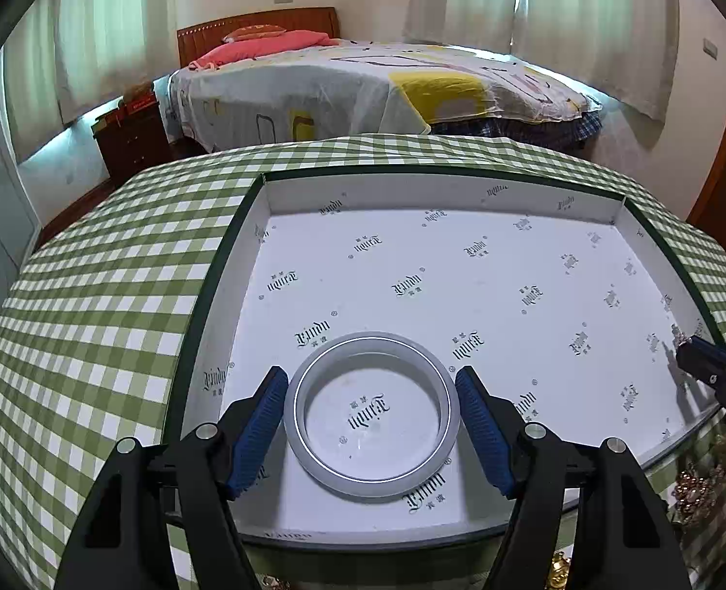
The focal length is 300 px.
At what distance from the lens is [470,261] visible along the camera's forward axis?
0.589 ft

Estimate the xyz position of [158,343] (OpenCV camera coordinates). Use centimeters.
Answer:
(-12.1, 2.8, 14.5)

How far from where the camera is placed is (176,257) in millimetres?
192

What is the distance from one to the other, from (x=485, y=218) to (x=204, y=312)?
19.7 centimetres

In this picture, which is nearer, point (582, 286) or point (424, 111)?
point (582, 286)

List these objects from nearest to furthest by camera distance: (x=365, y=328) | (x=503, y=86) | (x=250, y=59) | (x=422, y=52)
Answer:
(x=365, y=328)
(x=503, y=86)
(x=422, y=52)
(x=250, y=59)

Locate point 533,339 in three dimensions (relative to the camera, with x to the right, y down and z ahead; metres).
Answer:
(0.092, 0.024, 0.142)

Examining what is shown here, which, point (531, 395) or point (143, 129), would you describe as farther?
point (143, 129)

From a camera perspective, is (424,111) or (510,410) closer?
(510,410)

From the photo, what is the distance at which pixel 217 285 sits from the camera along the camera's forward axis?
0.440 feet

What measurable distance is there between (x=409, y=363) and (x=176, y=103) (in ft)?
6.573

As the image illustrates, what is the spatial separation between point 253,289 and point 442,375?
0.114 m

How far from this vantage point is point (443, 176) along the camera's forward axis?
0.652 ft

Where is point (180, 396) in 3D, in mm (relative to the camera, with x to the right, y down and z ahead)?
(-70, 38, 94)

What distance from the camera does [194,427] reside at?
0.097 metres

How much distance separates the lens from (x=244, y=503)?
0.093 m

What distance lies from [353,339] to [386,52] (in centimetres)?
98.4

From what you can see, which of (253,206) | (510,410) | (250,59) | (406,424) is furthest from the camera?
(250,59)

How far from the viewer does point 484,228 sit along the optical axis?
7.95 inches

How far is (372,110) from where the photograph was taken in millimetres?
370

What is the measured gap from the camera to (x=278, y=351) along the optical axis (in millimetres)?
141

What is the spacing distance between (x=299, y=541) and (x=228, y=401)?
0.232 ft

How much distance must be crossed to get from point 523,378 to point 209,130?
1329mm
